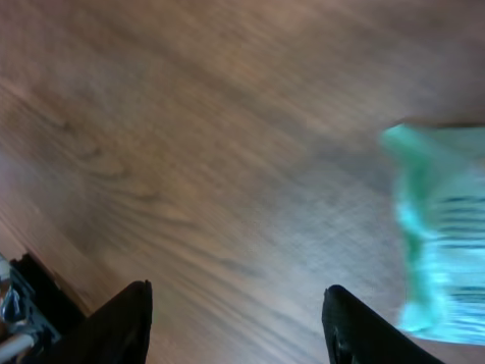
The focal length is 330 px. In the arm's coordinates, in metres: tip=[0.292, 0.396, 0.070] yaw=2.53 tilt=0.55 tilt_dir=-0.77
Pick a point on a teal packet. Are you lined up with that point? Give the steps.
Teal packet: at (482, 184)
Going straight down, the gripper lands at: (323, 205)
Offset right in the picture ≈ 0.057 m
Offset up in the picture ≈ 0.023 m
Picture right, in the arm's axes = (cos(yaw), sin(yaw)) = (cos(2.53), sin(2.53)) = (-0.819, 0.574)
Picture up, in the arm's axes = (-sin(yaw), cos(yaw)) = (-0.574, -0.819)
Move = offset right × picture right + offset up × picture up = 0.057 × (-0.819, 0.574) + 0.023 × (-0.574, -0.819) = (-0.060, 0.014) m
New position = tip + move = (0.292, 0.396) + (-0.060, 0.014) = (0.232, 0.410) m
Length of the move = √((-0.060)² + 0.014²) = 0.062 m
Lined up (within 0.02 m)? 0.062 ≥ 0.02, so no
